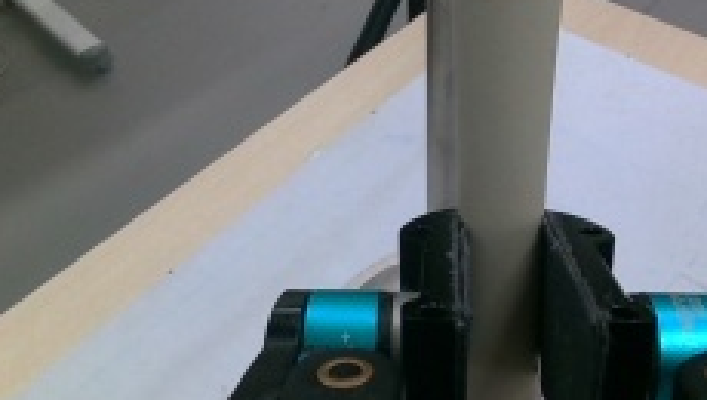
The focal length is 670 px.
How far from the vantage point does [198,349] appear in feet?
1.34

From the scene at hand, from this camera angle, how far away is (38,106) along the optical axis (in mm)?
1653

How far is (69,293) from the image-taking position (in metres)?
0.46

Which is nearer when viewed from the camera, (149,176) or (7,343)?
(7,343)

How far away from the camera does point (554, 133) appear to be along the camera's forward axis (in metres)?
0.51

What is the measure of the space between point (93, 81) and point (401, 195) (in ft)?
4.62

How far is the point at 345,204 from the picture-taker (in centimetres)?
47.8

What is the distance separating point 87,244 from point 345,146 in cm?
98.2

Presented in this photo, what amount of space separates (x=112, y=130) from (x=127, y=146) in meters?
0.07

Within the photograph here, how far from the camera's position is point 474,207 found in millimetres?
89

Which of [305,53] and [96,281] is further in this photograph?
[305,53]

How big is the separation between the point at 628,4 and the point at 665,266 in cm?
160.3

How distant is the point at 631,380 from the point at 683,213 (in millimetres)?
426

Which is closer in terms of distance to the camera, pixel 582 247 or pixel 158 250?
pixel 582 247

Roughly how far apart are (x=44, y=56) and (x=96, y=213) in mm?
593

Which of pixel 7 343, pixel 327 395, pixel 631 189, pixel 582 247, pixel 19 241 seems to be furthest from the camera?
pixel 19 241

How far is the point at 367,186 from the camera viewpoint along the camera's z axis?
0.49m

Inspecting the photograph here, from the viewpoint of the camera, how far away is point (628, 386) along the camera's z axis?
72 millimetres

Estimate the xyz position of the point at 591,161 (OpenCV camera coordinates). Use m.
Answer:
(0.181, -0.029, 0.490)

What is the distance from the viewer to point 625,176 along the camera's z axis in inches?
18.72

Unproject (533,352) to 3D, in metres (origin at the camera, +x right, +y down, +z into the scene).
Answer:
(0.028, 0.023, 0.099)

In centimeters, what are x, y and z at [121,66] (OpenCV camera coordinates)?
(-56.0, -32.5, 173.8)

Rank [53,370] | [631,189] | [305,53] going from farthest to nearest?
[305,53] > [631,189] > [53,370]
